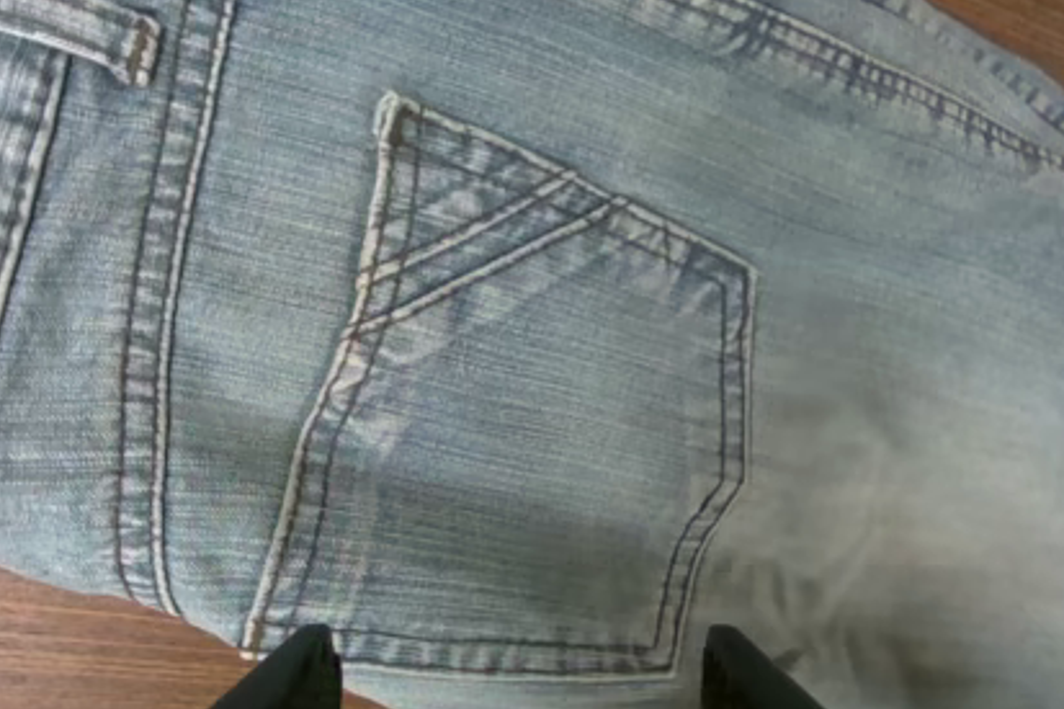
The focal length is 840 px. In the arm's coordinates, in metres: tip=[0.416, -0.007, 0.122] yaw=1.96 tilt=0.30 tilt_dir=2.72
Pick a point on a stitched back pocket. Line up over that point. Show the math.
Stitched back pocket: pixel (516, 470)
Where the gripper would land: (419, 382)
Error right in the picture ≈ 0.025 m
Error up in the picture ≈ -0.025 m
Picture right, in the arm's axes = (cos(yaw), sin(yaw)) = (cos(1.96), sin(1.96)) = (-0.379, 0.925)
Picture up, in the arm's axes = (-sin(yaw), cos(yaw)) = (-0.925, -0.379)
Move = error right × picture right + error up × picture up = 0.025 × (-0.379, 0.925) + (-0.025) × (-0.925, -0.379) = (0.014, 0.033) m
Goal = tip + move = (0.416, -0.007) + (0.014, 0.033) = (0.430, 0.026) m
Length of the move = √(0.014² + 0.033²) = 0.036 m
Lined up before moving (within 0.02 m)? 0.036 ≥ 0.02, so no
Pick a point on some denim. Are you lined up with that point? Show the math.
Denim: pixel (483, 282)
Where the gripper would land: (419, 382)
Error right in the picture ≈ 0.017 m
Error up in the picture ≈ 0.024 m
Picture right, in the arm's axes = (cos(yaw), sin(yaw)) = (cos(1.96), sin(1.96)) = (-0.379, 0.925)
Picture up, in the arm's axes = (-sin(yaw), cos(yaw)) = (-0.925, -0.379)
Move = error right × picture right + error up × picture up = 0.017 × (-0.379, 0.925) + 0.024 × (-0.925, -0.379) = (-0.029, 0.007) m
Goal = tip + move = (0.416, -0.007) + (-0.029, 0.007) = (0.387, 0.000) m
Length of the move = √((-0.029)² + 0.007²) = 0.030 m
Lined up (within 0.02 m)? 0.030 ≥ 0.02, so no
